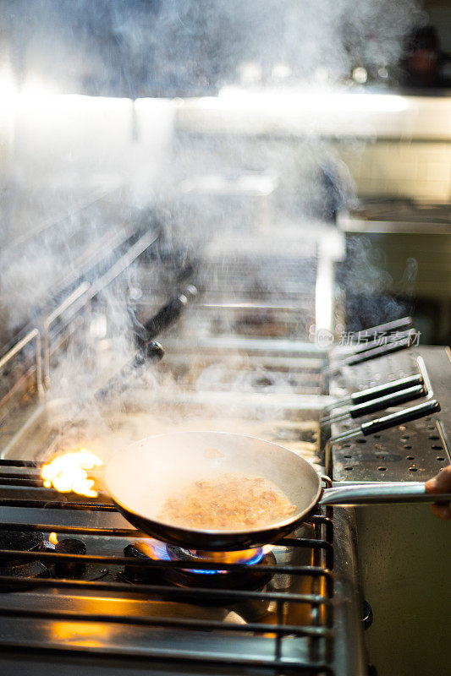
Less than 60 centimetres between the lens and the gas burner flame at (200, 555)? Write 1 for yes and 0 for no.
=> 0
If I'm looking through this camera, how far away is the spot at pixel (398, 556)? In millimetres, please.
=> Its depth is about 1205 millimetres.
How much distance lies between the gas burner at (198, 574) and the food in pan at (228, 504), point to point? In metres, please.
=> It's about 0.092 metres.
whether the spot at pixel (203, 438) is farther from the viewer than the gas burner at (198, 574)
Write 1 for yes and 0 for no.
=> 1
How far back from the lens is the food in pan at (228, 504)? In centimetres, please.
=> Roughly 111.5 centimetres from the viewpoint.
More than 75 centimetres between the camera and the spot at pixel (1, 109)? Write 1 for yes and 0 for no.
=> 1
